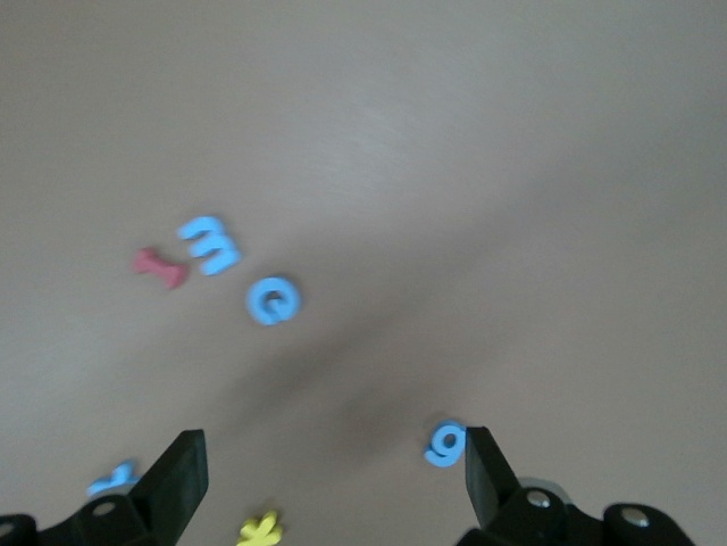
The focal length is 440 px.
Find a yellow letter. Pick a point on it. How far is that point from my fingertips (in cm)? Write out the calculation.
Where the fingertips would meet: at (337, 435), depth ~ 16.4 cm
Yellow letter: at (261, 529), depth ~ 32.7 cm
Ahead = object depth - fingertip depth = 32.7 - 16.4 = 16.3 cm
Right of the fingertips ~ -6.8 cm
Down from the fingertips ~ 13.1 cm
Distance = sqrt(ahead**2 + right**2 + down**2) = sqrt(16.3**2 + (-6.8)**2 + 13.1**2) = 22.0 cm
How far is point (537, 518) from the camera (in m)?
0.097
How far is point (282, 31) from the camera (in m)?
0.283
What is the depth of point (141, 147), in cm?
29.2
